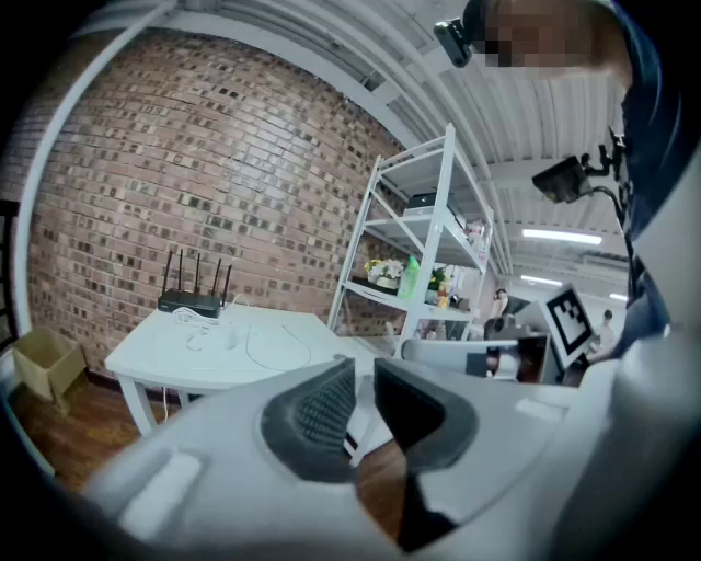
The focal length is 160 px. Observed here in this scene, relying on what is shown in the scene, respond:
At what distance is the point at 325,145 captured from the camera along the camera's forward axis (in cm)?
86.5

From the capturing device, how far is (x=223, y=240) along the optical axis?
26.97 inches

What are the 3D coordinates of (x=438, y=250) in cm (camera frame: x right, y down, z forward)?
(57.7, -19.8, 106.7)

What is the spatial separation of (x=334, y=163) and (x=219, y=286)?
0.985 m

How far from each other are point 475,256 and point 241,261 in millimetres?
1413

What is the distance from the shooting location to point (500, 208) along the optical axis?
183.9cm

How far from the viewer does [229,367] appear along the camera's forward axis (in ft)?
1.114

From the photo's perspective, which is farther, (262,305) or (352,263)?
(352,263)

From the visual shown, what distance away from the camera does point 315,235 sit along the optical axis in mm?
961

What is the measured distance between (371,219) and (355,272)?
16.02 inches

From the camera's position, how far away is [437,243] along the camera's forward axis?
0.619m

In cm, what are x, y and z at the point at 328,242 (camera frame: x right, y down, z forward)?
(-17.3, -22.8, 101.6)

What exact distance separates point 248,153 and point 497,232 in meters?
3.604

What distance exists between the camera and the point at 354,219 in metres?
1.091

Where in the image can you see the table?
(164,356)

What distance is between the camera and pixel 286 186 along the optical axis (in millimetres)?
805

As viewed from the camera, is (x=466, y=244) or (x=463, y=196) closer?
(x=466, y=244)

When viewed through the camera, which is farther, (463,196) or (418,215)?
(463,196)
